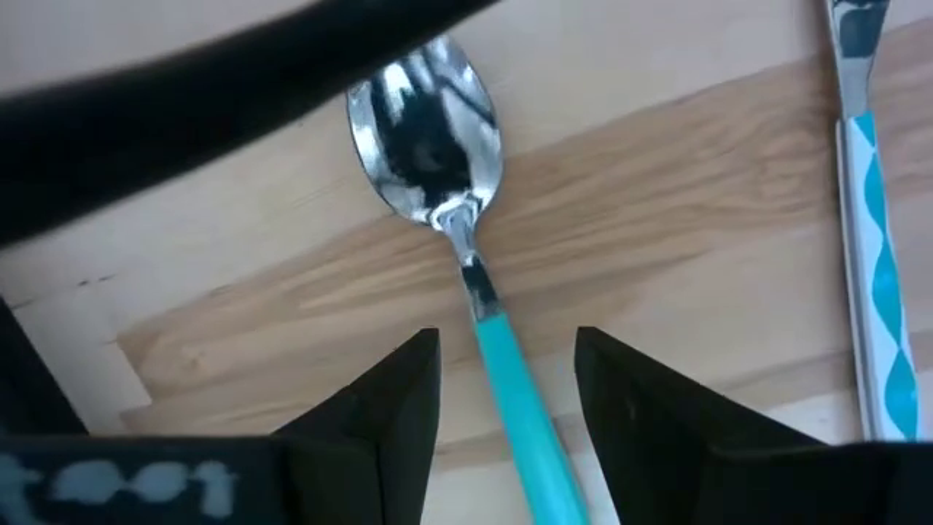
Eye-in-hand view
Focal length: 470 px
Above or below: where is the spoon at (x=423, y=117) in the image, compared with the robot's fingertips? In the image, the spoon at (x=423, y=117) is above the robot's fingertips.
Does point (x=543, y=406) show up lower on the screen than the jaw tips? Yes.
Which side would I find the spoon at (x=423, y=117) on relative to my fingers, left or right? Should be left.
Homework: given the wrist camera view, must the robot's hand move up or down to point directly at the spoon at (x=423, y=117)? Nudge it up.
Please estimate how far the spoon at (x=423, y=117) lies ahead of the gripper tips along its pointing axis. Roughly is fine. Roughly 4 cm ahead of the tips.
